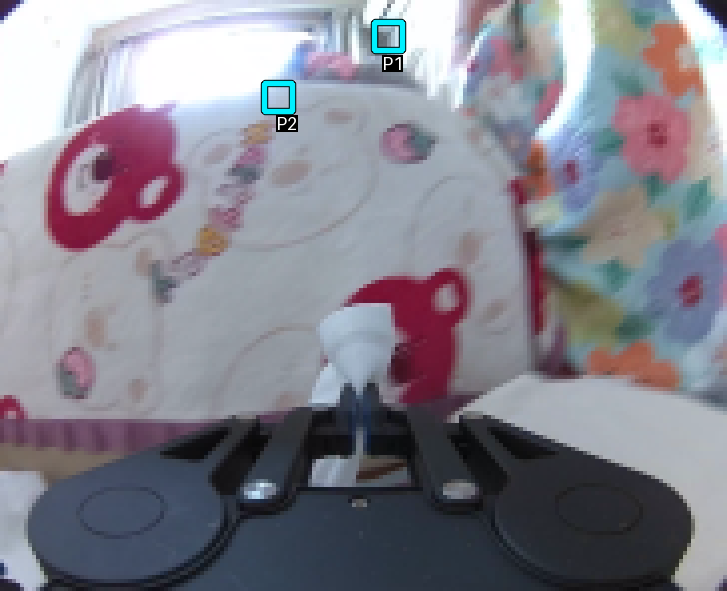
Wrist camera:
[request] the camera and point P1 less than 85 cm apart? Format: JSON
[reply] {"estimate": false}
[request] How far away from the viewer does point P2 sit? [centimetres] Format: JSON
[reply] {"estimate_cm": 37.9}
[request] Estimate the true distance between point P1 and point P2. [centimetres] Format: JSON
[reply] {"estimate_cm": 216.2}
